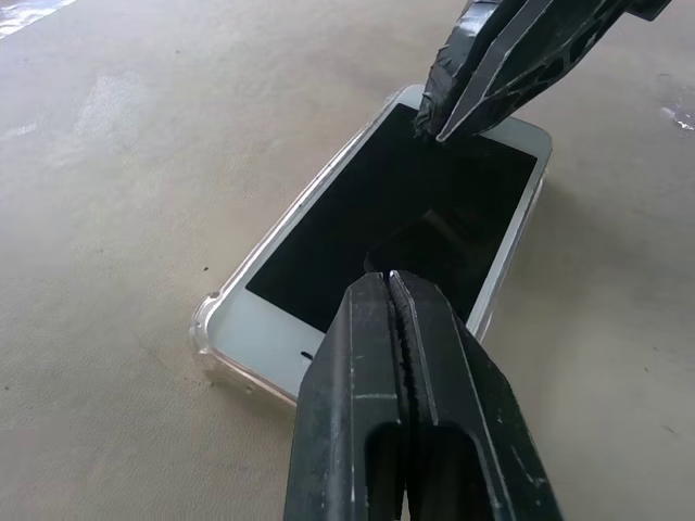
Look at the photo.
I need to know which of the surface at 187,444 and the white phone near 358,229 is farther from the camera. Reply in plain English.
The more distant is the white phone near 358,229.
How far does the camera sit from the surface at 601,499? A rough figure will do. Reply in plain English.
Looks like 94 millimetres.
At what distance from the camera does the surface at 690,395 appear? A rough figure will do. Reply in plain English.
The depth is 112 millimetres.
